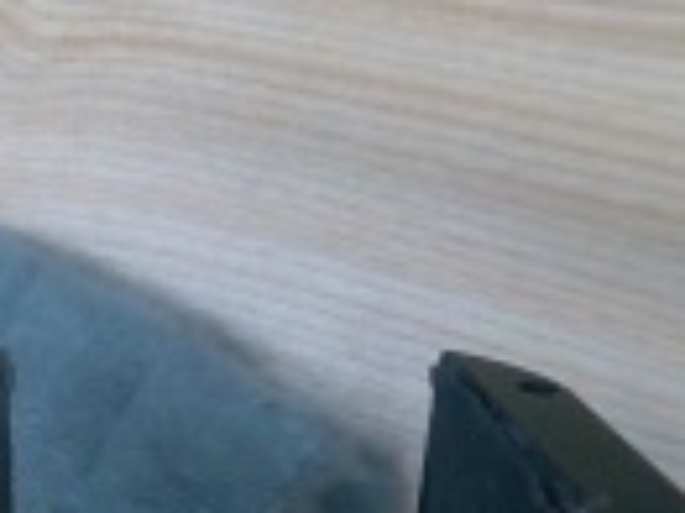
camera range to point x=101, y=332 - 13.6 cm
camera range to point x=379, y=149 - 16.3 cm
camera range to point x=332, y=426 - 13.6 cm
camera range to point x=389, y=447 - 13.1 cm
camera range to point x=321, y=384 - 14.6 cm
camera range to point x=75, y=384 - 12.9 cm
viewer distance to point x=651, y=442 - 13.9 cm
